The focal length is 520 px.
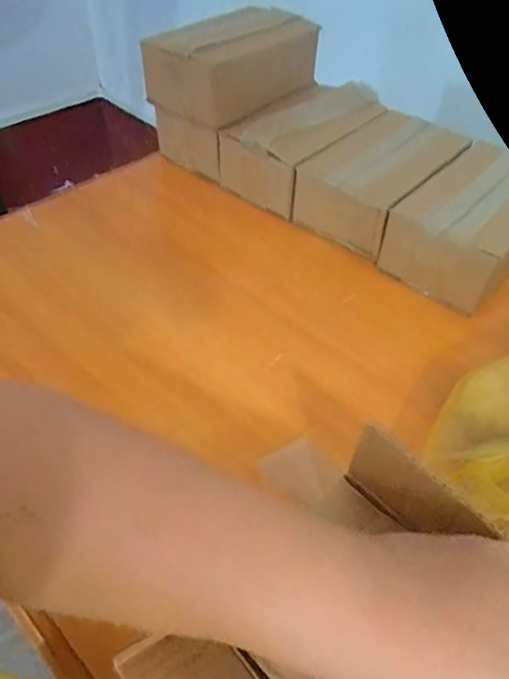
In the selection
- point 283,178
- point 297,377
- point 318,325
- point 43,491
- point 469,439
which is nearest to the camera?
point 43,491

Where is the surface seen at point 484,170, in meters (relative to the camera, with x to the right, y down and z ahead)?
(0.259, -0.190, 0.582)

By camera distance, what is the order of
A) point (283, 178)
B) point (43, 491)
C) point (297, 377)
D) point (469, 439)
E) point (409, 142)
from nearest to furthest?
1. point (43, 491)
2. point (469, 439)
3. point (297, 377)
4. point (283, 178)
5. point (409, 142)

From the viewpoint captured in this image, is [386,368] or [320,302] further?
[320,302]

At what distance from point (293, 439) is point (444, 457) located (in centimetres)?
10.9

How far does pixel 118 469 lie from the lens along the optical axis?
0.703ft

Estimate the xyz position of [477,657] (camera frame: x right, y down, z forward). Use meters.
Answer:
(0.076, 0.108, 0.177)

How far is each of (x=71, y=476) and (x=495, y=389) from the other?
0.995 feet

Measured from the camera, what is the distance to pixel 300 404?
435 mm

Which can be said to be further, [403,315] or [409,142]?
[409,142]

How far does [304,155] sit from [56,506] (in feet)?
1.620

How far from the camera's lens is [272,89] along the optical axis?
2.412 ft

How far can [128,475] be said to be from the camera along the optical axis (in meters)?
0.213

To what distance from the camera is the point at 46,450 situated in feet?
0.734

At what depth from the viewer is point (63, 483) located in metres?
0.212

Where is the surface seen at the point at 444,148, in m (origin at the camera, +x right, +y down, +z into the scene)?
(0.228, -0.229, 0.622)

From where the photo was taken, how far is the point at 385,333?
1.657 feet

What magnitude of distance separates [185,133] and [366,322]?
0.363 metres

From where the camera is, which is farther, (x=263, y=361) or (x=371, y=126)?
(x=371, y=126)

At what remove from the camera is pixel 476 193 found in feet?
1.796

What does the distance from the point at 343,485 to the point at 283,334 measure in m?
0.211

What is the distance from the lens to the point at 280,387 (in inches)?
17.80

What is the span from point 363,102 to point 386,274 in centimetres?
27.1
